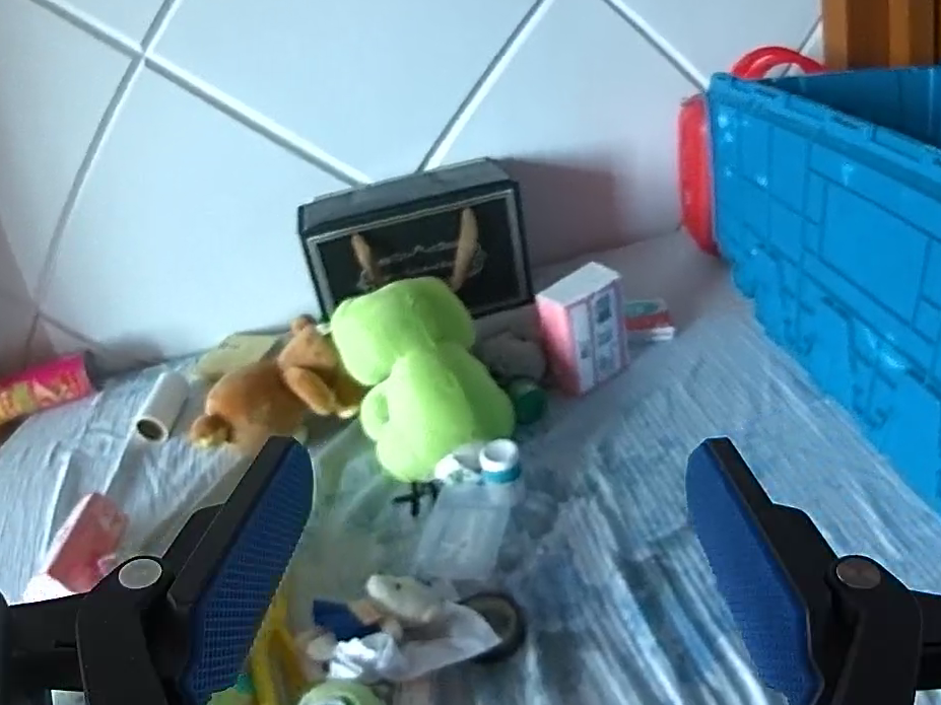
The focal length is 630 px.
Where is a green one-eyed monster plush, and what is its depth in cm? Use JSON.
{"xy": [403, 338], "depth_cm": 58.1}
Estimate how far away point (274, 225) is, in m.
0.84
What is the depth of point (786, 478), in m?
0.51
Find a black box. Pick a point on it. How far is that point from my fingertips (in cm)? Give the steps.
Where the fingertips would meet: at (500, 440), depth ≈ 13.1 cm
Black box: at (443, 223), depth ≈ 76.8 cm
Forward = object depth - fingertip depth = 76.8 - 13.1 = 63.7 cm
Right of the fingertips ≈ -7.2 cm
Down from the fingertips ≈ -10.2 cm
Straight-line distance = √(forward² + right² + down²) = √(63.7² + (-7.2)² + (-10.2)²) = 64.9 cm
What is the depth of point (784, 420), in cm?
57.8
